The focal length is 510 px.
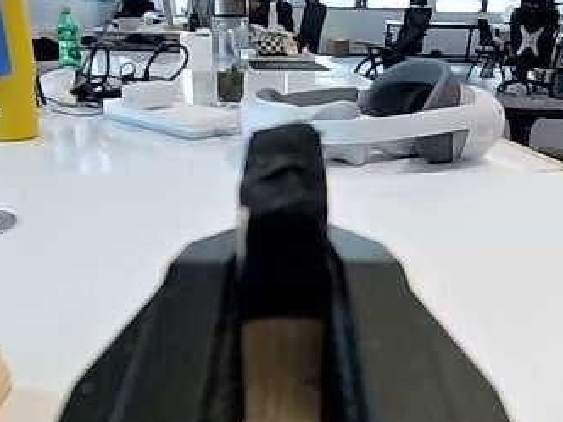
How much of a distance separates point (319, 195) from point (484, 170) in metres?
0.439

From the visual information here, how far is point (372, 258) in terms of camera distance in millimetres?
82

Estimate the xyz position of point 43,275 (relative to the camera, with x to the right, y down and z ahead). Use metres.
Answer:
(-0.135, 0.036, 0.286)

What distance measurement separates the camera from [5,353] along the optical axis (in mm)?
221

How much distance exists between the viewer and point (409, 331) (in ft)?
0.226

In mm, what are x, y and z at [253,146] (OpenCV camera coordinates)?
(-5, -12, 93)

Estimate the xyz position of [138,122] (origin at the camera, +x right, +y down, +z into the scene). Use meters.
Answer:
(-0.179, -0.110, 0.642)

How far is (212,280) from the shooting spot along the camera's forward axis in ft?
0.257

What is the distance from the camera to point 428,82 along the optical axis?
0.566m

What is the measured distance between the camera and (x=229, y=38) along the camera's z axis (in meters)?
0.846

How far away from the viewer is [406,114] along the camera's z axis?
557 millimetres

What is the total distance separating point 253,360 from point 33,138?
0.564 m

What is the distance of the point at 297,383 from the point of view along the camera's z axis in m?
0.081

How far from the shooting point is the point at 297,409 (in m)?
0.083
